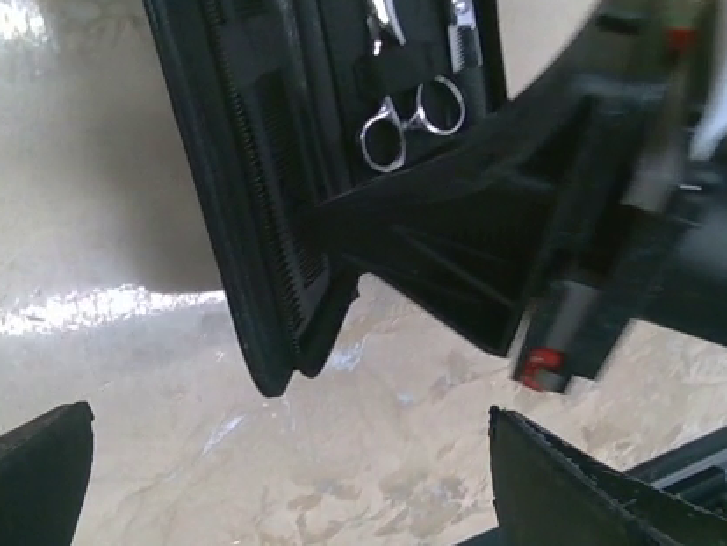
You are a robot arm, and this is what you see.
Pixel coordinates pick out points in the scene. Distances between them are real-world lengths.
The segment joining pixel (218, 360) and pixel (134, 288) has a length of 51 millimetres.
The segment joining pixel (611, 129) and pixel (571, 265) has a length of 39 millimetres.
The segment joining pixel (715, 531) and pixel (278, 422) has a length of 255 millimetres.
